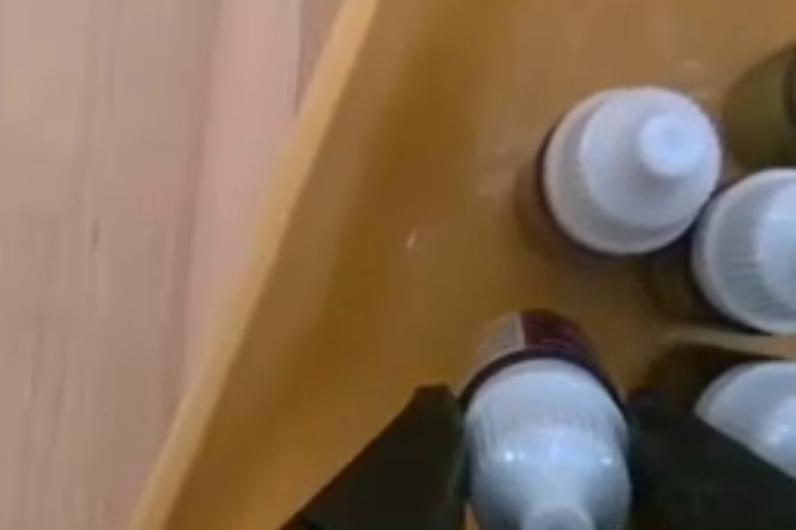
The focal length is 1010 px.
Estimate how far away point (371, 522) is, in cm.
7.3
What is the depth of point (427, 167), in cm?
12.0
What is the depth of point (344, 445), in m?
0.125
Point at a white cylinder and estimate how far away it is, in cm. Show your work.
Location: (791, 241)
Edge pixels: (792, 171), (792, 331)
Span in the image = 331 - 171 = 160 px
Actual span ≈ 1.6 cm
Distance from the camera = focal length × actual span / span in the image = 1010 × 1.6 / 160 = 10.1 cm
